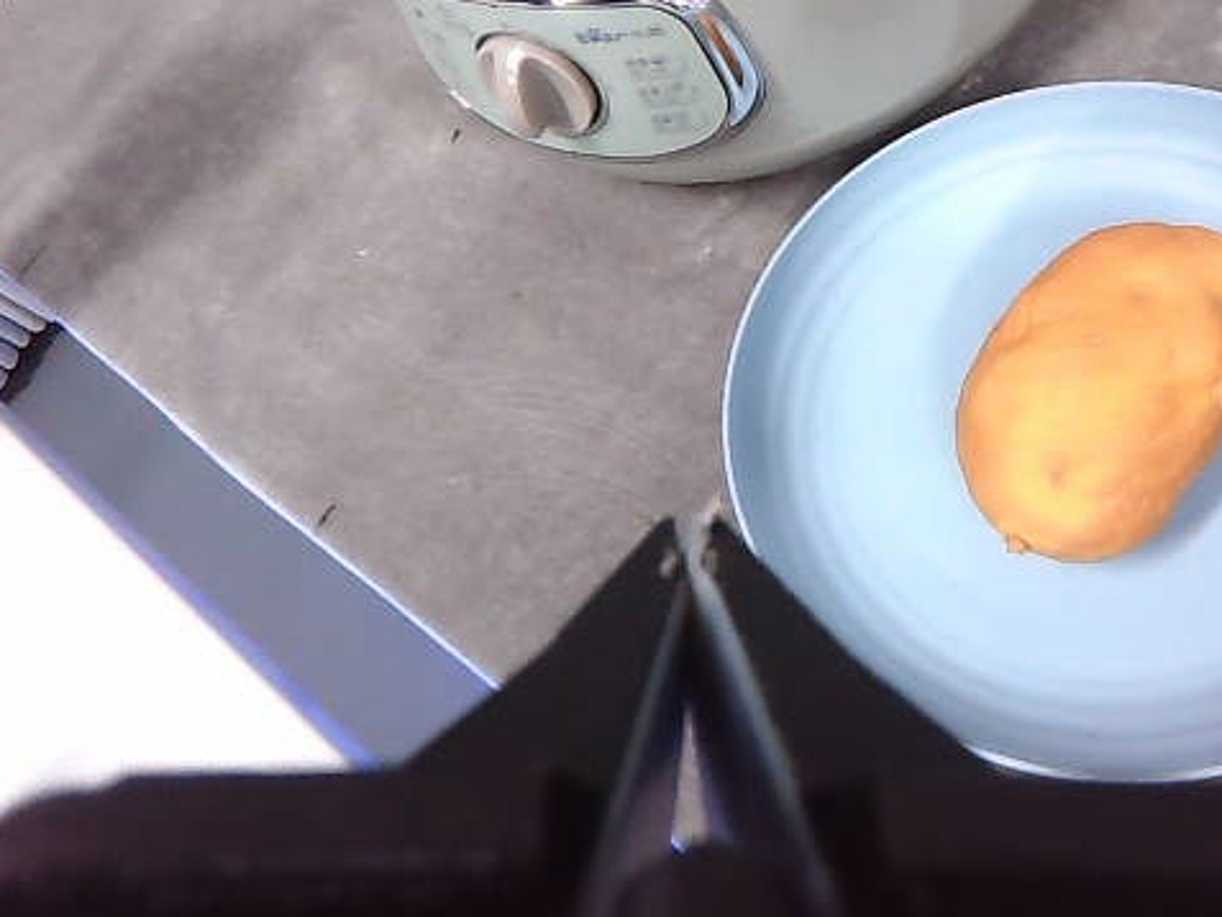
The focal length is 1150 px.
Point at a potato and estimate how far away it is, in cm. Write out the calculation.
Location: (1110, 385)
Edge pixels: (1007, 545), (1205, 228)
Apparent size = √((1205 − 1007)² + (545 − 228)²) = 374 px
True size ≈ 9.4 cm
Depth = focal length × true size ÷ apparent size = 1150 × 9.4 ÷ 374 = 28.9 cm
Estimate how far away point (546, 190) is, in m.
0.43
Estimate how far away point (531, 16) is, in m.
0.32
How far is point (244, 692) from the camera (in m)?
0.39
